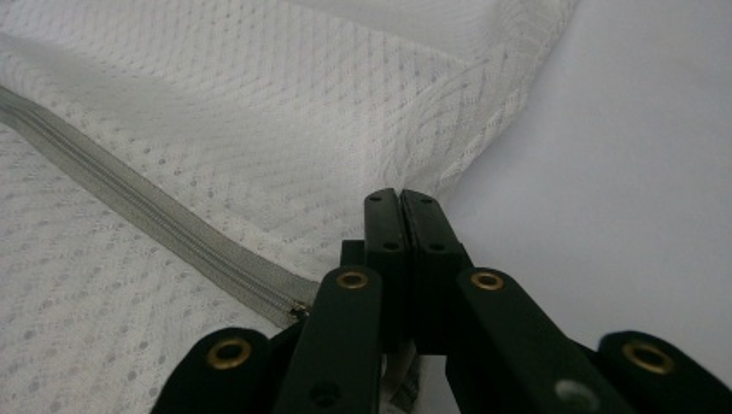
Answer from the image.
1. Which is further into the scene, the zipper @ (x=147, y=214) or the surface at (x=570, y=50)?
the surface at (x=570, y=50)
